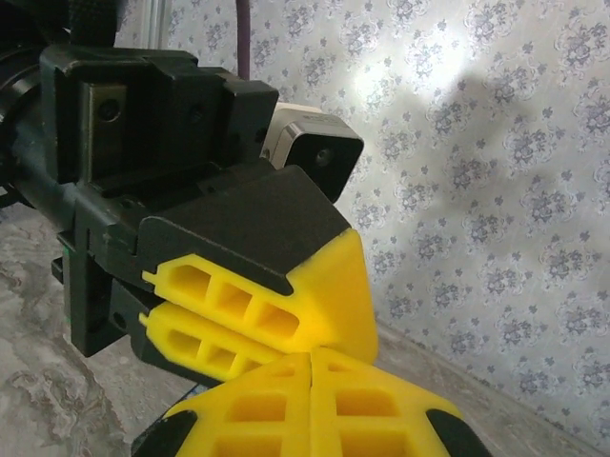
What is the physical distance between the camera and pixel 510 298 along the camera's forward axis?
57.2 centimetres

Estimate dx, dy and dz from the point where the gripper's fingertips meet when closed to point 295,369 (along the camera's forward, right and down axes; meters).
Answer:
(-0.014, -0.003, -0.005)

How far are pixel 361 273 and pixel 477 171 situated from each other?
1.678ft

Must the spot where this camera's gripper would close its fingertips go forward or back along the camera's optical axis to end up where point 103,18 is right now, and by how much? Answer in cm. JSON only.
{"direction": "forward", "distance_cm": 4.5}

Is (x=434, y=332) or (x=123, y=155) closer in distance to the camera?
(x=123, y=155)

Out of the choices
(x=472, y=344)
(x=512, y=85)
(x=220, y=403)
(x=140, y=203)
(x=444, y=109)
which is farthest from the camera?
(x=472, y=344)

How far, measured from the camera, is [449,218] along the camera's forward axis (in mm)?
588

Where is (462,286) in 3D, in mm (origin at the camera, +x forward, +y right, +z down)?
(603, 254, 93)

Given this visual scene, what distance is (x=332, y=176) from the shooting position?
183 millimetres

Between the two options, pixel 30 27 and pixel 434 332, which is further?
pixel 434 332

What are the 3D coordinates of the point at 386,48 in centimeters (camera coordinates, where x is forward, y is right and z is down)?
(56.9, 12.3, -27.9)

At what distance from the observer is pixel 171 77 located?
95mm

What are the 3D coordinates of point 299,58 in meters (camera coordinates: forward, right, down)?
(0.641, -0.011, -0.295)

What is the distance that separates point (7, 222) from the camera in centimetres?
62.8

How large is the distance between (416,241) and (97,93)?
23.03 inches

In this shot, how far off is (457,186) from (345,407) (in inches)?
21.89

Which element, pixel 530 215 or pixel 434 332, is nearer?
pixel 530 215

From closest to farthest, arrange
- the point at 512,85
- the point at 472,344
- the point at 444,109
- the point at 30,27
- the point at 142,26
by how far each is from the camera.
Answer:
the point at 30,27, the point at 512,85, the point at 444,109, the point at 472,344, the point at 142,26

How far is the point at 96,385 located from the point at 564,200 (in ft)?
2.096

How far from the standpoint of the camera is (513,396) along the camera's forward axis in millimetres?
600

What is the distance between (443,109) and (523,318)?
1.127 feet

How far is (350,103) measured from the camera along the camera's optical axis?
0.619 m

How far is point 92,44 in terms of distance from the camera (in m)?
0.140

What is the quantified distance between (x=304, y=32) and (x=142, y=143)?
23.89 inches

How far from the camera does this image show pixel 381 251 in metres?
0.657

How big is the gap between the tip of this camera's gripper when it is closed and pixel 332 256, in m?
0.030

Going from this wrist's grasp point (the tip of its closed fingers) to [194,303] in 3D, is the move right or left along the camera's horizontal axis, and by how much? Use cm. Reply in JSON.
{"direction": "left", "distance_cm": 3.0}
